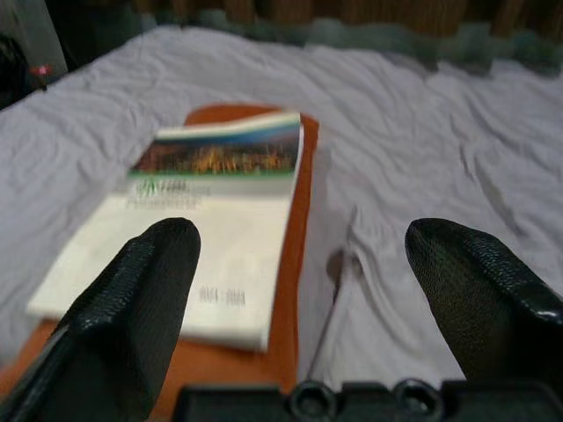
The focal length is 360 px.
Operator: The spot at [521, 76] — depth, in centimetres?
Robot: It's about 82.4 centimetres away.
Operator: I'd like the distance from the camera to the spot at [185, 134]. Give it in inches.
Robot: Around 17.9 inches.
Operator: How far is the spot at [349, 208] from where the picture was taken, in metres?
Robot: I'd say 0.512 metres.
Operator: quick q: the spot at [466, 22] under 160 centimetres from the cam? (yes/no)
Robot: yes
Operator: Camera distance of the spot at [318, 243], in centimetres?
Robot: The spot at [318, 243] sits about 45.4 centimetres away.
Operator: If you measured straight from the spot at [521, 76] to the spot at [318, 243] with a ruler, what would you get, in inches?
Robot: Around 28.3 inches.
